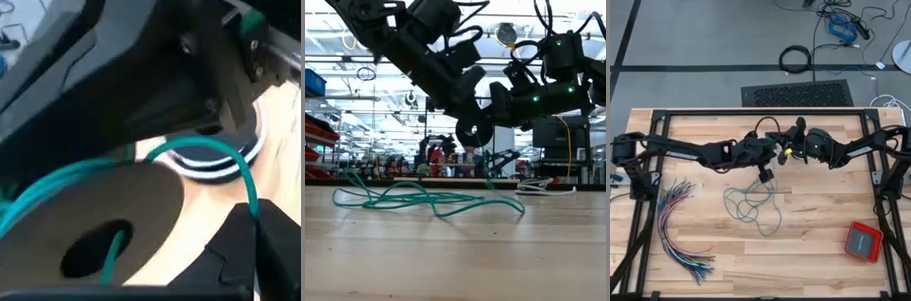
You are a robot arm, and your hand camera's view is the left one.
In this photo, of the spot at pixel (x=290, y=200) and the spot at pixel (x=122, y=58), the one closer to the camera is the spot at pixel (x=122, y=58).
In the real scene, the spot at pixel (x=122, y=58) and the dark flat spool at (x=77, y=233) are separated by 2.2 inches, point to point.
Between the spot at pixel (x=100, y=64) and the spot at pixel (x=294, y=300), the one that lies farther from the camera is the spot at pixel (x=100, y=64).
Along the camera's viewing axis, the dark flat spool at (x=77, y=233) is 4.5 inches out.
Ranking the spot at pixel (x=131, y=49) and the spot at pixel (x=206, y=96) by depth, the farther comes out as the spot at pixel (x=206, y=96).
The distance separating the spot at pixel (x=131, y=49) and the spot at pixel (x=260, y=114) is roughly 8.3 inches.
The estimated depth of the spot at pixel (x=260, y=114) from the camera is 11.0 inches.
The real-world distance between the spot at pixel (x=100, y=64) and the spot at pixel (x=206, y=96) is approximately 1.4 inches.
